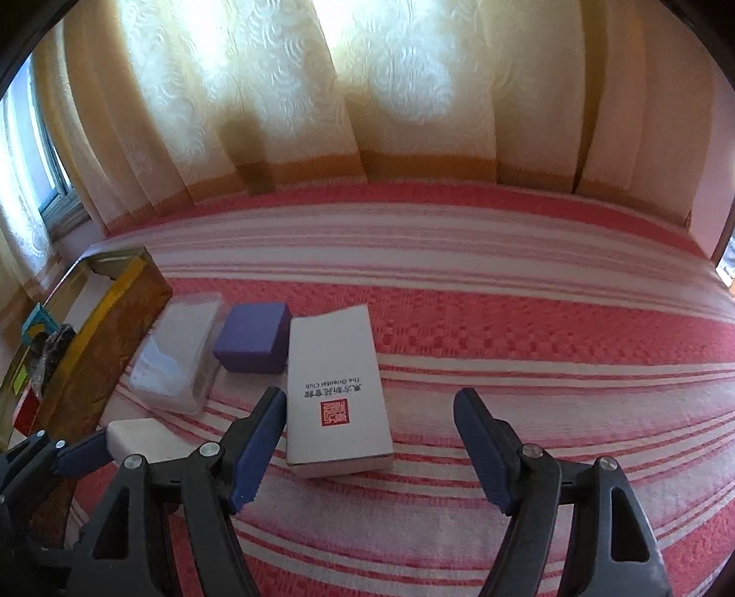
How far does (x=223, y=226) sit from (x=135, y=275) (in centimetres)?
13.6

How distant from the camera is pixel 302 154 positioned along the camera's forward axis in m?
0.294

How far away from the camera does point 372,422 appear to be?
0.326ft

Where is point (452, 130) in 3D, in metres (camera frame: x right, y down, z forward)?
(0.086, -0.174, 0.249)

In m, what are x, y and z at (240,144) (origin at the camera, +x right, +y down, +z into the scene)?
(-0.160, -0.199, 0.302)

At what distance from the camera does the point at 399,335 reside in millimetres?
159

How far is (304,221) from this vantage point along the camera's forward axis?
26.6cm

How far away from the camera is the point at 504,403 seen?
0.121m

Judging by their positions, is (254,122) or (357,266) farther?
(254,122)

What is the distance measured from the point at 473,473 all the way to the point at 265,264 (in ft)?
0.680

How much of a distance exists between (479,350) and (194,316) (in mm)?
170

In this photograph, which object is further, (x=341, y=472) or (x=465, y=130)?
(x=465, y=130)

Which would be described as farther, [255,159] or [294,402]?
[255,159]

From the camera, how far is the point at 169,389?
120 mm

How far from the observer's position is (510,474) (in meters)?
0.060

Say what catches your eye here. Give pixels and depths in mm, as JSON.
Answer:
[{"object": "white carton", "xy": [338, 392], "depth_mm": 110}]

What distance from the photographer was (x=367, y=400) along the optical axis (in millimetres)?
106

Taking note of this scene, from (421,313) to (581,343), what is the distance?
0.103 meters
